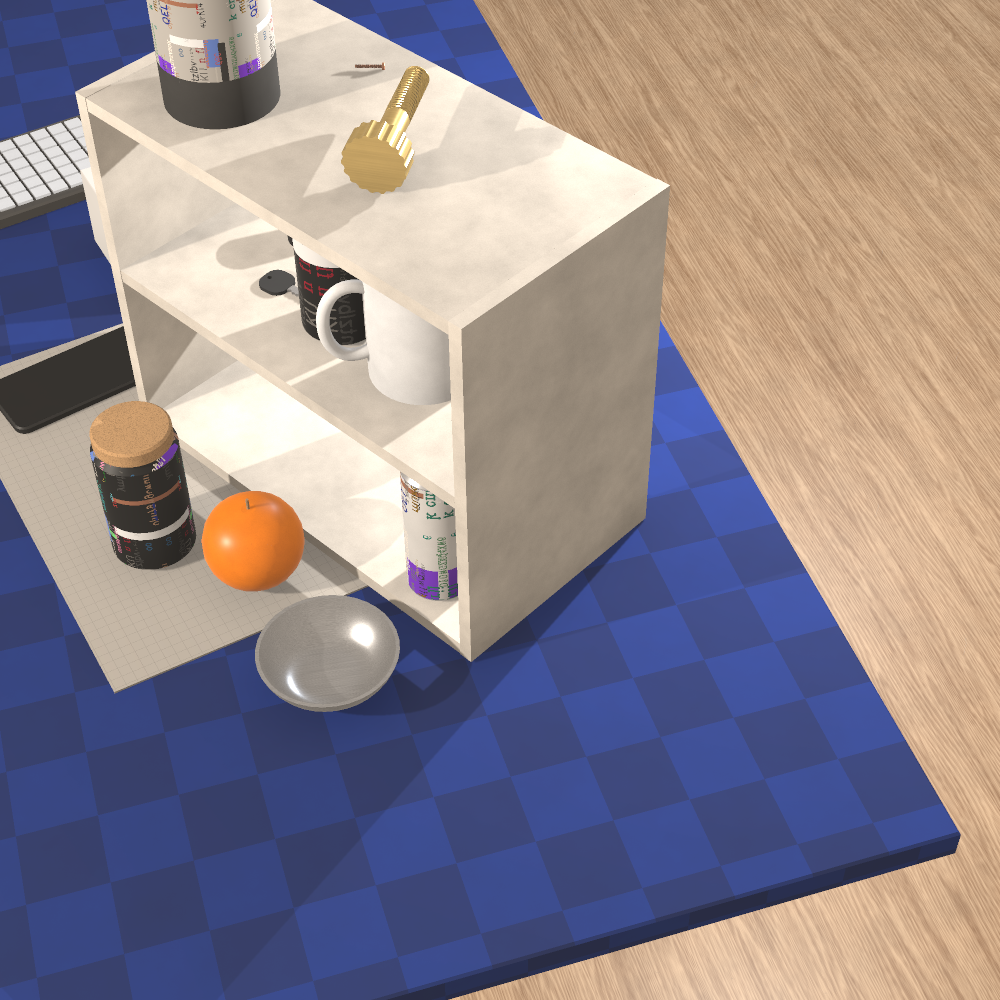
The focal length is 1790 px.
Estimate how far from the lens the jar seen at (142,485) is. Use m. 1.40
Where along the depth axis is the bolt seen at (385,141), counting from the camera in m? 1.23
What's the depth to the key seen at (278,283) in m? 1.45
